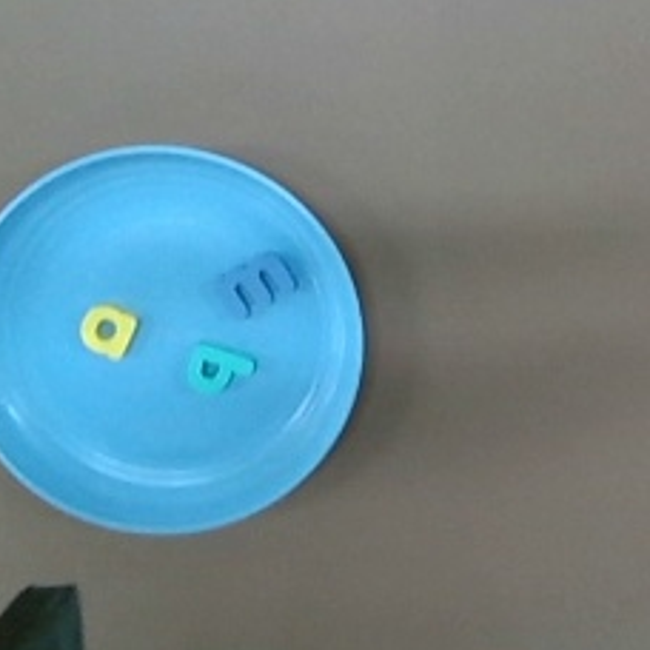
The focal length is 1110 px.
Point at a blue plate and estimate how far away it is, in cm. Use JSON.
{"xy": [178, 420], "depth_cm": 57.2}
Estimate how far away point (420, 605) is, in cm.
60.6
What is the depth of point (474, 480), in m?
0.597
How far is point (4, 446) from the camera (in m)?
0.546
